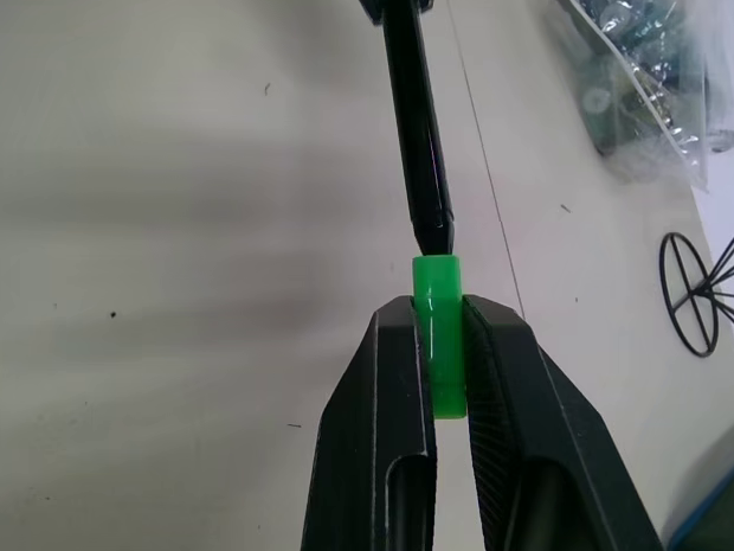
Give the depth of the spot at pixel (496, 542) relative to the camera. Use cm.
approximately 6.7 centimeters
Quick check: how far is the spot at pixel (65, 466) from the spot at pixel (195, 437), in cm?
approximately 3.8 centimeters
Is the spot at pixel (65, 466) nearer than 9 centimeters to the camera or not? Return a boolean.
false
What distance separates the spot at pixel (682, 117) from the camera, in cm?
approximately 46.1 centimeters
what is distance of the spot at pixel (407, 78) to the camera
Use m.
approximately 0.124 meters
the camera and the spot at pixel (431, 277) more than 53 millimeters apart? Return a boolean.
true
